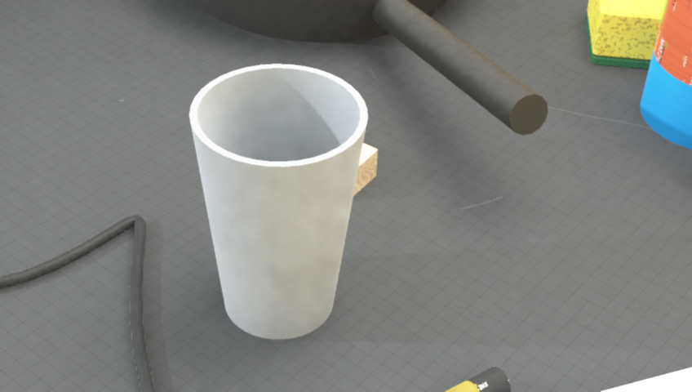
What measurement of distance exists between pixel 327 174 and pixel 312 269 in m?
0.056

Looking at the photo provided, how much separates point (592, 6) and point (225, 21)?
24.0 cm

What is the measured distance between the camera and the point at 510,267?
0.565 meters

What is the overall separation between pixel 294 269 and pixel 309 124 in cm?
6.9

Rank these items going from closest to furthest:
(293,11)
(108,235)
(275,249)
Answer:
(275,249) < (108,235) < (293,11)

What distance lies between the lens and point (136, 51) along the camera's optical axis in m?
0.708

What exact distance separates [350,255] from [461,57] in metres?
0.123

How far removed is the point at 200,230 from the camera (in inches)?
22.76

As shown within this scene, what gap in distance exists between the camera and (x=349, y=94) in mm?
486

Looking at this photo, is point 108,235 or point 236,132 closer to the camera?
point 236,132

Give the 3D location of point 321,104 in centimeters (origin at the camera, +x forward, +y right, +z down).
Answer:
(50.3, -1.1, -4.1)

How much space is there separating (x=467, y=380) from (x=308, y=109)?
0.139 metres

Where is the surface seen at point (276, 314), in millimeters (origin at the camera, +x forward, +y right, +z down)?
(508, -31, 53)

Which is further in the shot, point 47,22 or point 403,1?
point 47,22

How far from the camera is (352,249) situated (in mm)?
571

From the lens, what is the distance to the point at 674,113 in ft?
2.114

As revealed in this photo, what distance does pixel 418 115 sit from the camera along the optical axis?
2.183 ft

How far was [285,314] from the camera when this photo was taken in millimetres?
509

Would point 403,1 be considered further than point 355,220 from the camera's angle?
Yes

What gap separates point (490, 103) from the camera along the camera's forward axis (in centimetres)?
56.8

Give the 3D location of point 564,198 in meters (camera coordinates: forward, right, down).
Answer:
(0.610, 0.118, 0.002)

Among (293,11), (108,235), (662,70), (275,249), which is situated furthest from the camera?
(293,11)
